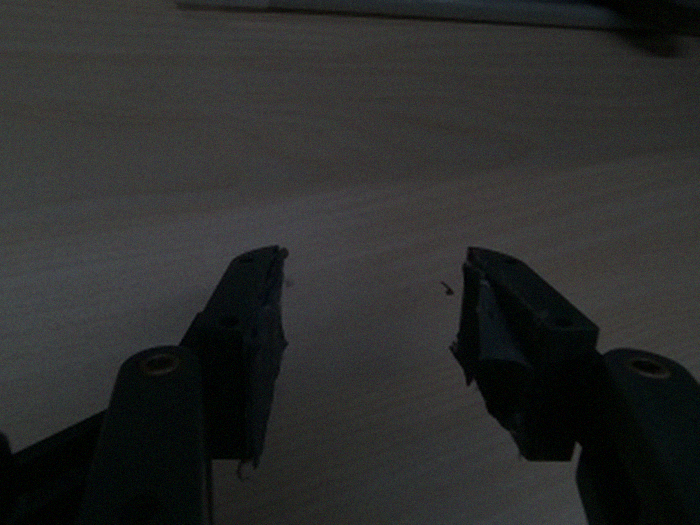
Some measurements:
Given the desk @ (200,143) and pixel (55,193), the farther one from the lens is the desk @ (200,143).
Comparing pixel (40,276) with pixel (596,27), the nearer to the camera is pixel (40,276).
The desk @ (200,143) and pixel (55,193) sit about 4.4cm from each other.
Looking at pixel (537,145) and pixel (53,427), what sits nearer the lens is pixel (53,427).
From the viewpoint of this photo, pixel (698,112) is 26.6cm away.
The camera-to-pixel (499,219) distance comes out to 17.2cm.
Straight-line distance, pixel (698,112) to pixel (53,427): 32.7cm.
